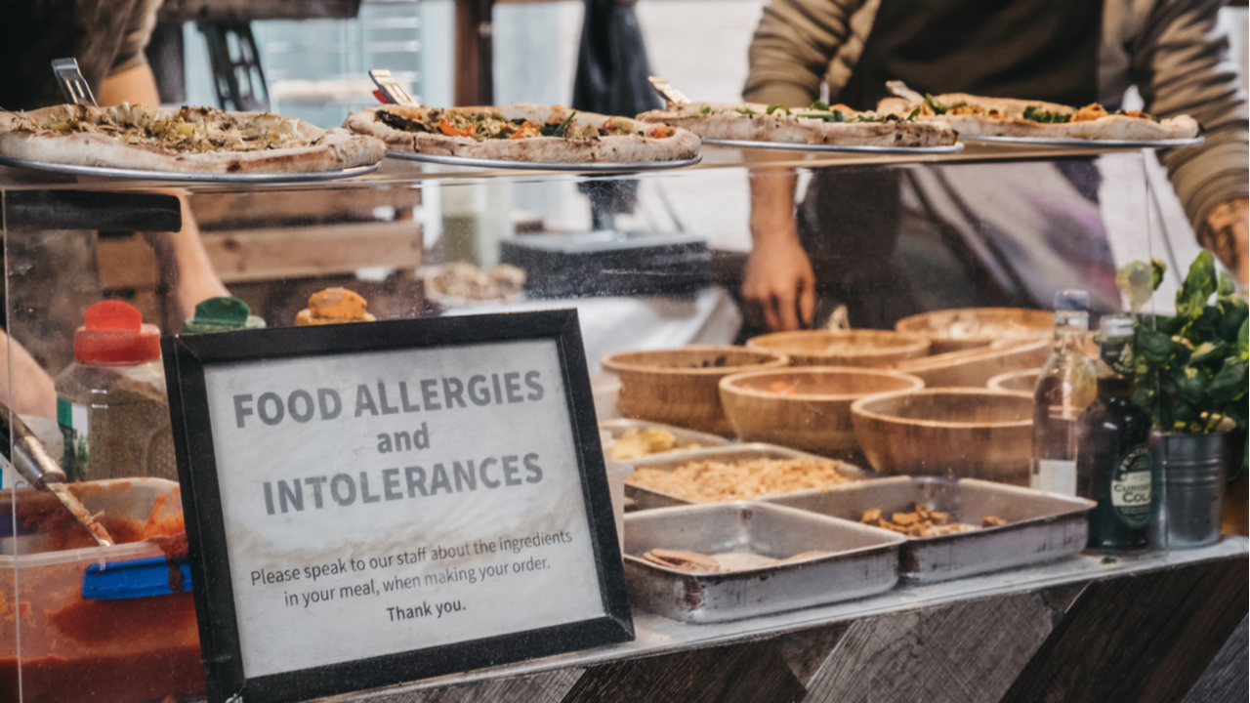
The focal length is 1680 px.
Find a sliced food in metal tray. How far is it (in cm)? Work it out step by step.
Position in the image: (970, 507)
Edge pixels: (763, 499), (1088, 534)
Size in pixels = sqrt((1088 - 763)**2 + (534 - 499)**2) = 327 px
Real size ~ 30.0 cm
Distance = focal length * real size / size in pixels = 1680 * 30.0 / 327 = 154.1 cm
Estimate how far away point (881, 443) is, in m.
1.702
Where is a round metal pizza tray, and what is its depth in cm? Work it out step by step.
Position in the image: (539, 164)
Edge pixels: (387, 154), (701, 159)
Size in pixels = sqrt((701 - 387)**2 + (159 - 154)**2) = 314 px
Real size ~ 26.6 cm
Distance = focal length * real size / size in pixels = 1680 * 26.6 / 314 = 142.3 cm
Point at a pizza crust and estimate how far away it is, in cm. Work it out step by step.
Position in the image: (532, 143)
Edge pixels: (345, 125), (697, 147)
Size in pixels = sqrt((697 - 345)**2 + (147 - 125)**2) = 353 px
Real size ~ 30.2 cm
Distance = focal length * real size / size in pixels = 1680 * 30.2 / 353 = 143.7 cm
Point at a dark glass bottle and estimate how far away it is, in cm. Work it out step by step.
Position in the image: (1114, 448)
Edge pixels: (1114, 315), (1116, 551)
Size in pixels = sqrt((1116 - 1114)**2 + (551 - 315)**2) = 236 px
Real size ~ 22.1 cm
Distance = focal length * real size / size in pixels = 1680 * 22.1 / 236 = 157.3 cm
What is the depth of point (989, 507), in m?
1.652
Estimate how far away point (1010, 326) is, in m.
1.896
